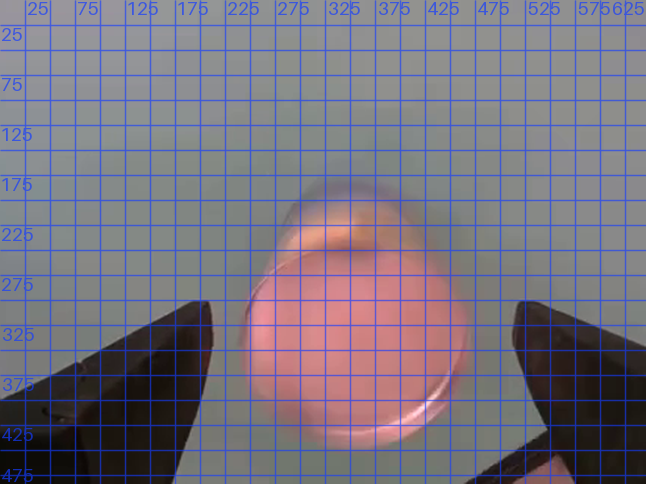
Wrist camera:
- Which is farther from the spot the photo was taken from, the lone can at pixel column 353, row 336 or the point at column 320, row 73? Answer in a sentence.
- The farther one is the point at column 320, row 73.
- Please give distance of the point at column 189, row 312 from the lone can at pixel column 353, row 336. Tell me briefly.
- approx 5 centimetres
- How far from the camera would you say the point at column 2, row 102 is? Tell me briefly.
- 20 centimetres.
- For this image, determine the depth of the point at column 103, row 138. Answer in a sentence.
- Its depth is about 21 centimetres.
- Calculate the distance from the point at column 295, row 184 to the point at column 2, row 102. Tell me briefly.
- ~13 centimetres
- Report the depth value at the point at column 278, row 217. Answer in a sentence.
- That's 22 centimetres.
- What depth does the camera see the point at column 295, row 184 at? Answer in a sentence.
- I'd say 21 centimetres.
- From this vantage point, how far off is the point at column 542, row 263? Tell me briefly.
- Maybe 23 centimetres.
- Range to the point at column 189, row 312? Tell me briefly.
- 10 centimetres.
